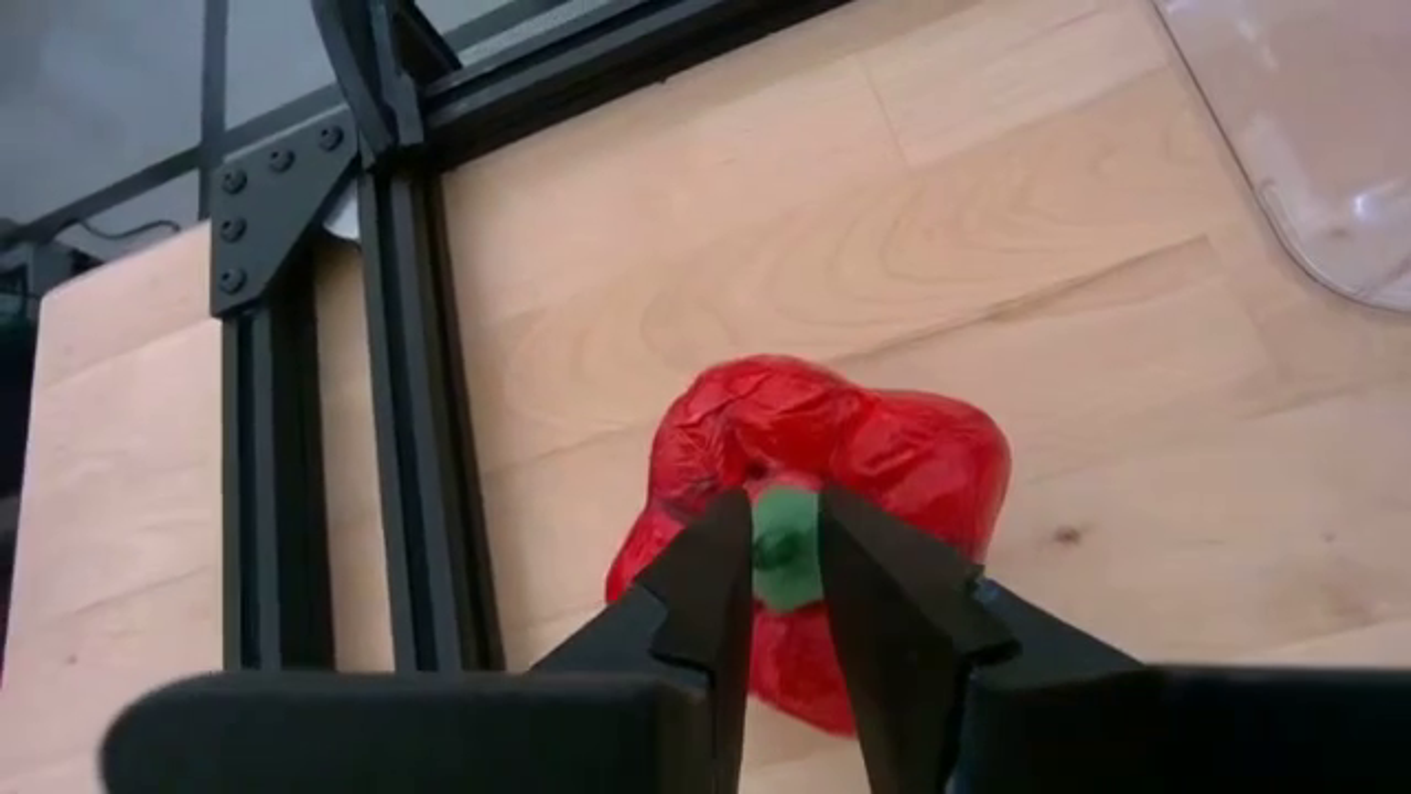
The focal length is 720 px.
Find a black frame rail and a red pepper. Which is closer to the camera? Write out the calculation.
Black frame rail: at (433, 111), depth ≈ 24.0 cm
Red pepper: at (772, 428), depth ≈ 12.1 cm
Comparison: 12.1 < 24.0
Closer to the camera: red pepper
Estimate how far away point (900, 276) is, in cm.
19.7
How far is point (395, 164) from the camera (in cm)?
23.2
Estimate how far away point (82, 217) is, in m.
1.71
